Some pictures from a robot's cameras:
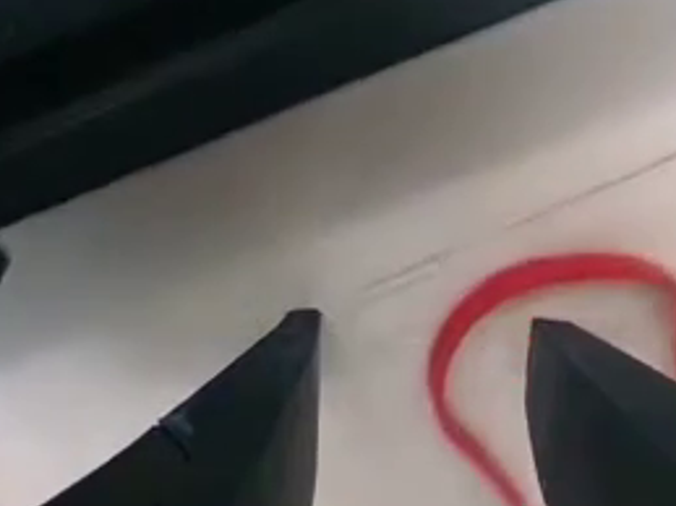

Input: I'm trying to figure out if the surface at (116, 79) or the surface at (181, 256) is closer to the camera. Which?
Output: the surface at (116, 79)
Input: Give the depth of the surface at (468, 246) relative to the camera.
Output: around 107 millimetres
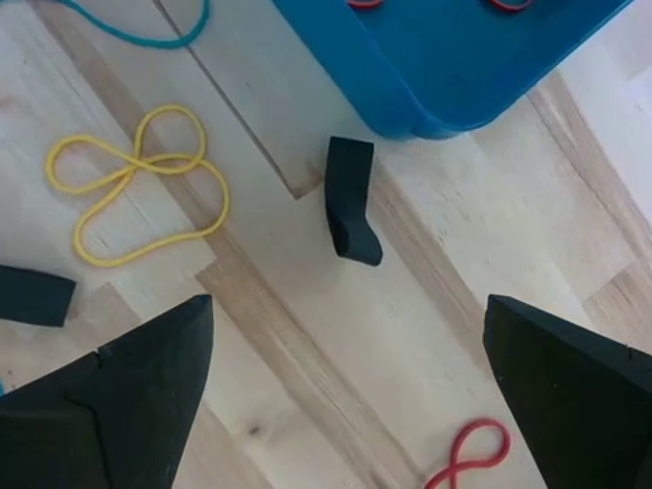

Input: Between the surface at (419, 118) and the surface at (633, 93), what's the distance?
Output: around 161 millimetres
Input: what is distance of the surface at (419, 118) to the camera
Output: around 146 millimetres
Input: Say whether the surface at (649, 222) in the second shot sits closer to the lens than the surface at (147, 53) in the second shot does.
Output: no
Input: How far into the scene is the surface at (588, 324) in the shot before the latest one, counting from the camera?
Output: around 113 millimetres
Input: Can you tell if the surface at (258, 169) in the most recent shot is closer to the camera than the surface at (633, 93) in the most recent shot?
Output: yes
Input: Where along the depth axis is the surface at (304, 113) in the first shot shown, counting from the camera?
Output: around 97 millimetres
